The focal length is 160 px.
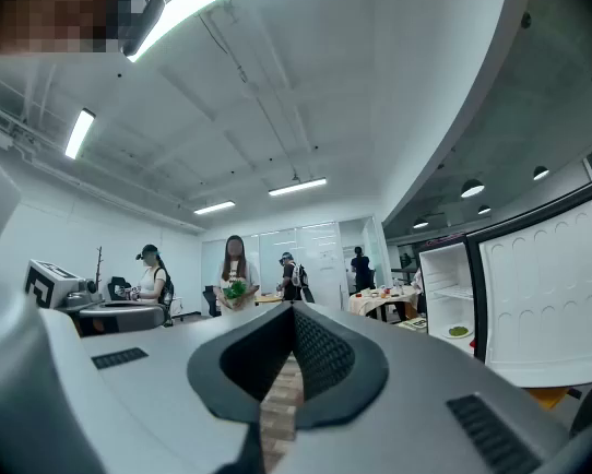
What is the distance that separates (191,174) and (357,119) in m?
4.079

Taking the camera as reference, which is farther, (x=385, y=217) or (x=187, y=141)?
(x=385, y=217)

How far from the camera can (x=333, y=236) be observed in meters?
3.993

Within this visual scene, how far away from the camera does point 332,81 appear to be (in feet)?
6.227

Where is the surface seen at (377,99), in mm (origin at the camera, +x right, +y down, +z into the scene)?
(1372, -2256, 2069)

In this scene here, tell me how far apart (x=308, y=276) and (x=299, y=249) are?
0.707 metres

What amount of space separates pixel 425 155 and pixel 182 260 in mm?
5969

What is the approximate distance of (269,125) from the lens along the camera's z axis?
2660mm

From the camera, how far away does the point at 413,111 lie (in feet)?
4.491

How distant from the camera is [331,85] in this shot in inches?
77.80

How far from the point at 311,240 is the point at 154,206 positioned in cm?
441.5

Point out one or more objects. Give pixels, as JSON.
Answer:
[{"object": "green food", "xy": [458, 331]}]

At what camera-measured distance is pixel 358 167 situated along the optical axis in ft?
12.803

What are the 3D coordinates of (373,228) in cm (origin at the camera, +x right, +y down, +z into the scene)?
(188.3, -18.3, 383.7)

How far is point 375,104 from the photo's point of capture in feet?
7.146

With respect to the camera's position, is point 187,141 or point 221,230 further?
point 221,230

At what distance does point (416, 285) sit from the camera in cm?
149.4
